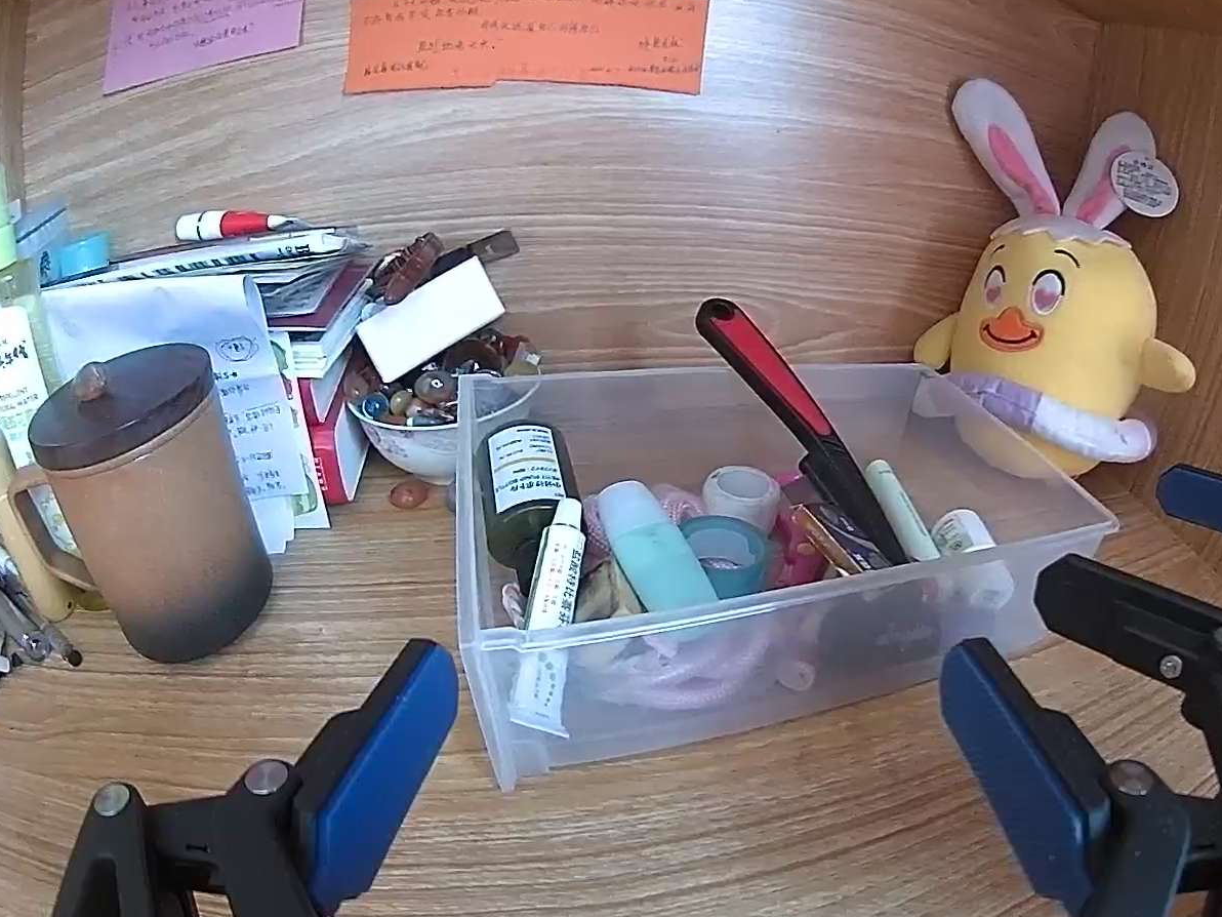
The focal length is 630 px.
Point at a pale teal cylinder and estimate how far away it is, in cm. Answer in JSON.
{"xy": [655, 552], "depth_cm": 21.1}
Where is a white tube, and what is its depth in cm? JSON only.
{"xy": [553, 580], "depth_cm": 20.5}
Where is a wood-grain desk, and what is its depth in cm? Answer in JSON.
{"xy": [700, 885], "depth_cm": 16.6}
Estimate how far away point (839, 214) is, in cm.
39.2
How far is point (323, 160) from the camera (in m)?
0.282
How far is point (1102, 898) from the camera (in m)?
0.042
